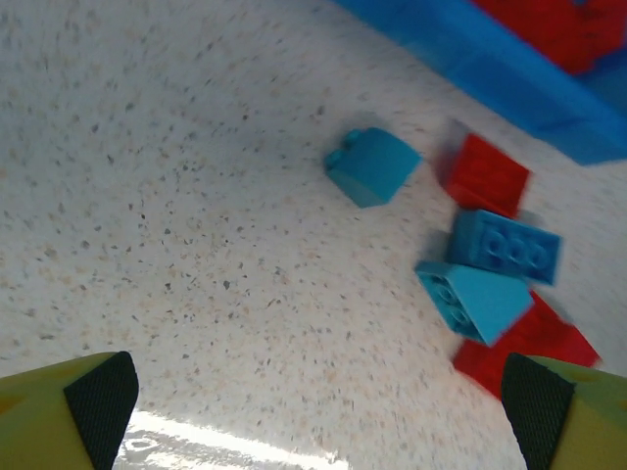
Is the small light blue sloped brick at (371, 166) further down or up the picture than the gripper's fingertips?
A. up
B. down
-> A.
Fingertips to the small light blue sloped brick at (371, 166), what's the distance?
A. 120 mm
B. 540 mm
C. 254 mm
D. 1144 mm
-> A.
